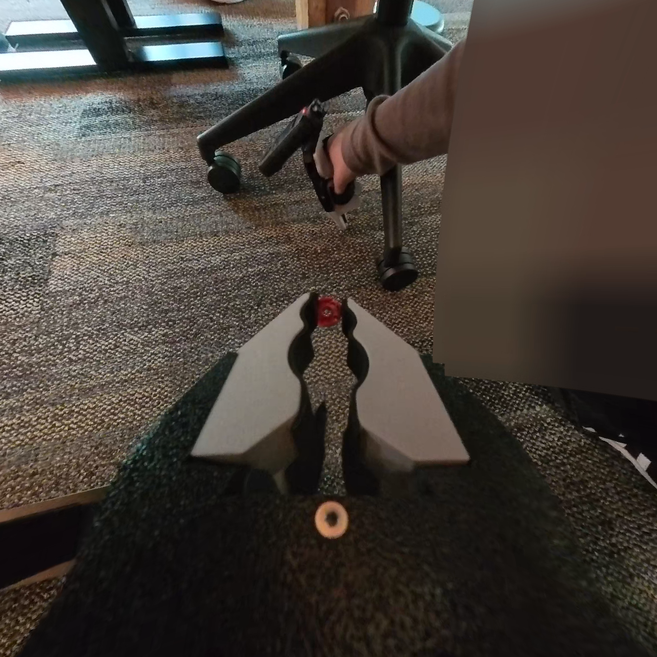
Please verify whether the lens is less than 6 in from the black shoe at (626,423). No.
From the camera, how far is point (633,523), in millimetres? About 339 mm.
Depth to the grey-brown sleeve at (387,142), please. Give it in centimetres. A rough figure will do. About 31 cm.
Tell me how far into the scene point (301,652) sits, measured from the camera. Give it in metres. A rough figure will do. About 0.04 m.
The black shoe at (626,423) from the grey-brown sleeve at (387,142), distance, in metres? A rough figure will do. About 0.44 m.
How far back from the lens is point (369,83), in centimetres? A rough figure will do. About 45 cm.
